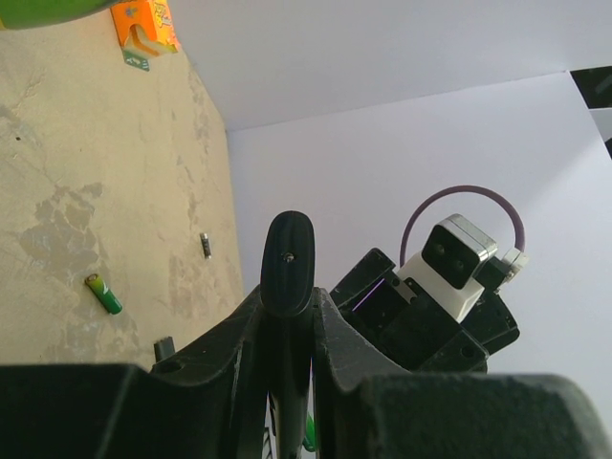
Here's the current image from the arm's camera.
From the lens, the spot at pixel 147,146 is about 460 mm away.
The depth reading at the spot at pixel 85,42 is 357 mm.
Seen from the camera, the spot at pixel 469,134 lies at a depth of 930 mm.
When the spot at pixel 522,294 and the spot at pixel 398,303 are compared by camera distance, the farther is the spot at pixel 522,294.
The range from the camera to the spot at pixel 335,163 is 946 mm.
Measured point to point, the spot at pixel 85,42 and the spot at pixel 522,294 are 893 mm apart.
